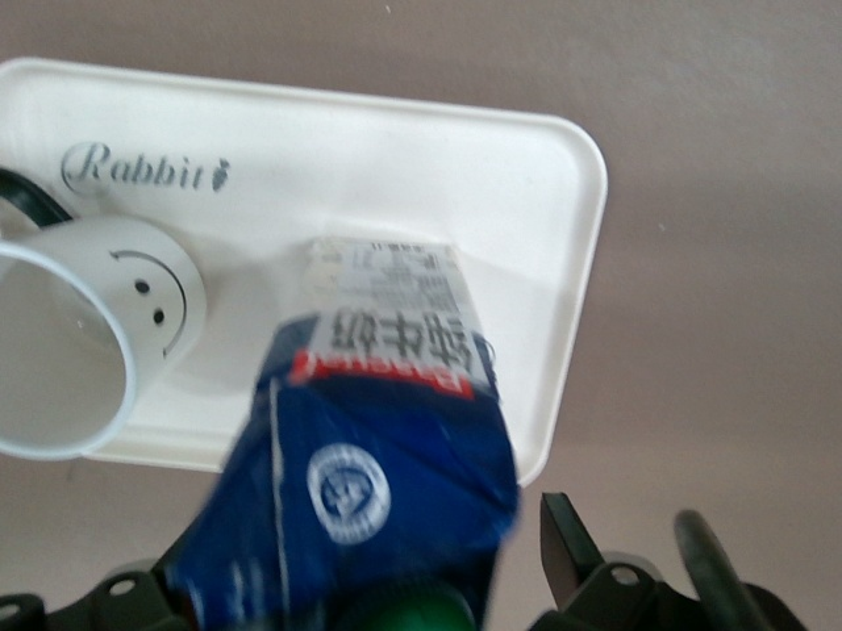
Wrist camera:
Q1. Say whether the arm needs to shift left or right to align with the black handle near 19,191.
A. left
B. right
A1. A

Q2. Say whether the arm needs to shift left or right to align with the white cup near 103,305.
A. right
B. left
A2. B

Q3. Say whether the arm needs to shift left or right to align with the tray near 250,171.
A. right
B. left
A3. B

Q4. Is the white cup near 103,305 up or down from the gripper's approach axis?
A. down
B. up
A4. B

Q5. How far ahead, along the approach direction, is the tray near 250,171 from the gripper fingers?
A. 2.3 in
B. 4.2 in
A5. B

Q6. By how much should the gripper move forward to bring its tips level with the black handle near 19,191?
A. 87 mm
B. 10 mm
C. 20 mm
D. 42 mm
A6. A

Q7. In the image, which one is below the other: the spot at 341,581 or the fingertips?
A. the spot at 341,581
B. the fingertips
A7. A

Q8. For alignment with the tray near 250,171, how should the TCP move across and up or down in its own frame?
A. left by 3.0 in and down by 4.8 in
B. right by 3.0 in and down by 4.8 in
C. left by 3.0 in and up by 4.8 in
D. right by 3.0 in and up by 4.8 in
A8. C

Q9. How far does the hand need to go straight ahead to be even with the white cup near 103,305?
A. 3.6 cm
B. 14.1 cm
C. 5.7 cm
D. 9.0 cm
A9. A

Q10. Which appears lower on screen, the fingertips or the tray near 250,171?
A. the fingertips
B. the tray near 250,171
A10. A

